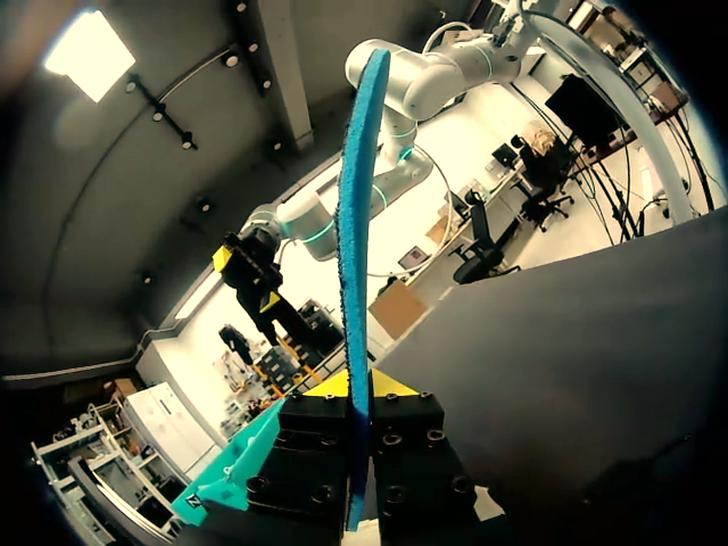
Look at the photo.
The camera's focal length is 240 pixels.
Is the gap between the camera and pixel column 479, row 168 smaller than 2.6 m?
nope
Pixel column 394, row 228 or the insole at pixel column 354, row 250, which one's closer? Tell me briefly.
The insole at pixel column 354, row 250 is the nearer one.
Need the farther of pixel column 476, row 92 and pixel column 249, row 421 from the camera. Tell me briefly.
Pixel column 476, row 92 is the more distant one.
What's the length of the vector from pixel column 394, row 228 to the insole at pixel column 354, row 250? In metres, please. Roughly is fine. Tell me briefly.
Just about 3.3 m.
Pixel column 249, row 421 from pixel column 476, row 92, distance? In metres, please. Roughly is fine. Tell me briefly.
Just about 6.8 m.
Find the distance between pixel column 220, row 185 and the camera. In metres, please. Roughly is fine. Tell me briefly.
Its depth is about 2.7 m.
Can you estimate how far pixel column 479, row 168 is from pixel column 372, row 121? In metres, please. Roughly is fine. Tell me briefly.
The distance is about 4.4 m.
